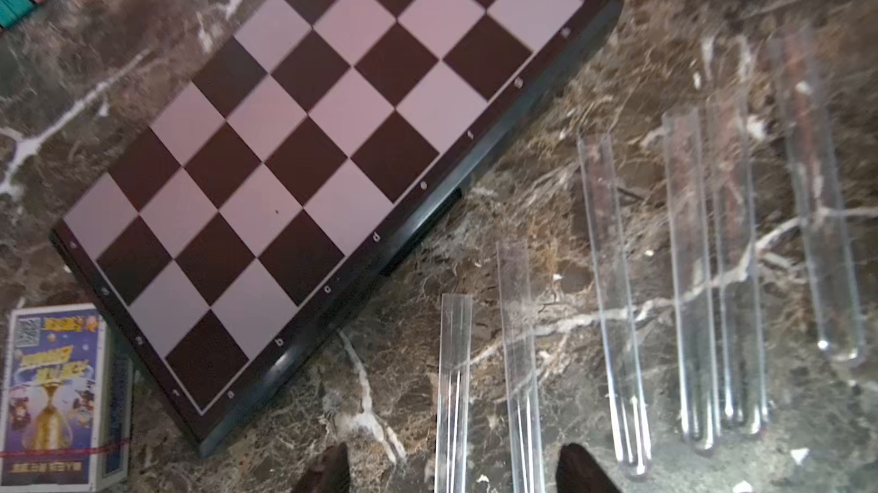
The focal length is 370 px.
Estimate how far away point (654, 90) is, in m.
0.20
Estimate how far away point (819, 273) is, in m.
0.17
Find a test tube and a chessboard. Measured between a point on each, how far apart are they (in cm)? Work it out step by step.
Test tube: pixel (792, 49), depth: about 19.0 cm
Chessboard: pixel (232, 237), depth: about 18.3 cm
Gap across the image: about 29.5 cm
Depth gap = 19.0 - 18.3 = 0.7 cm
Straight-line distance = sqrt(gap across the image^2 + depth gap^2) = sqrt(29.5^2 + 0.7^2) = 29.5 cm
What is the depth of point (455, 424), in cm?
18.5
